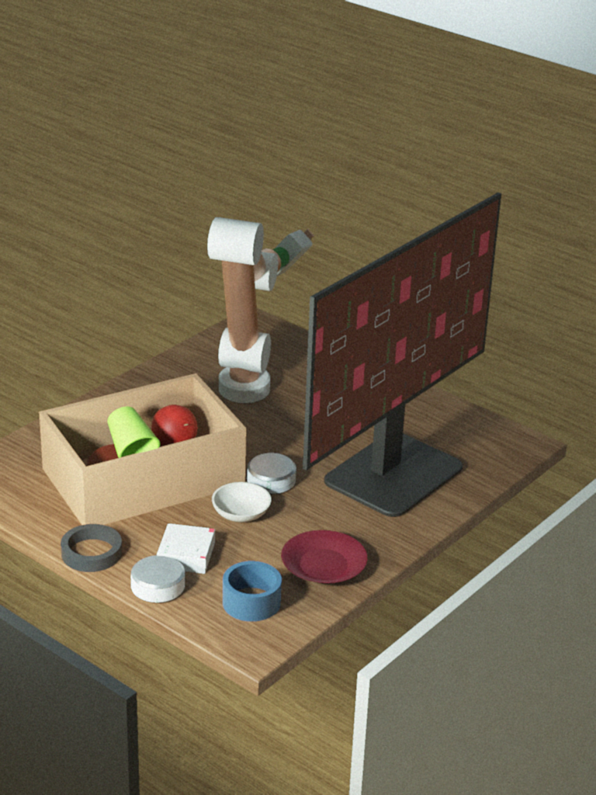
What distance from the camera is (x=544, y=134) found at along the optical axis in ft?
21.533

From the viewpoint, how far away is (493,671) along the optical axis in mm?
2565

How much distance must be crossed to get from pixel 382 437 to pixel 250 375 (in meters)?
0.352

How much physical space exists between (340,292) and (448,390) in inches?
93.77

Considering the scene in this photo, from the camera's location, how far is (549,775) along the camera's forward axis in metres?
2.957

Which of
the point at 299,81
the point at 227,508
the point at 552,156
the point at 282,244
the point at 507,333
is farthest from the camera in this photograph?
the point at 299,81

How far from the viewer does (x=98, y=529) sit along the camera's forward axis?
2686 millimetres

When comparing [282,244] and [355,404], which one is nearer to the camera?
[355,404]

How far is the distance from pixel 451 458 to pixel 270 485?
0.345 metres

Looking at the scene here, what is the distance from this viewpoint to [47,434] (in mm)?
2791

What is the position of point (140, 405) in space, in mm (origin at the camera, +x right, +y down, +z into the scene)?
(-282, 15, 2893)

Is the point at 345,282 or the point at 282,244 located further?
the point at 282,244

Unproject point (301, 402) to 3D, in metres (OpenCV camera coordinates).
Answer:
(0.007, 0.010, 3.083)

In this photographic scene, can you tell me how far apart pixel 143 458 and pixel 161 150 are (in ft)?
12.344

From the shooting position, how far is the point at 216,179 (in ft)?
19.977

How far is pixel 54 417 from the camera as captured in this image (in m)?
2.815

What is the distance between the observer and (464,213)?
8.985ft
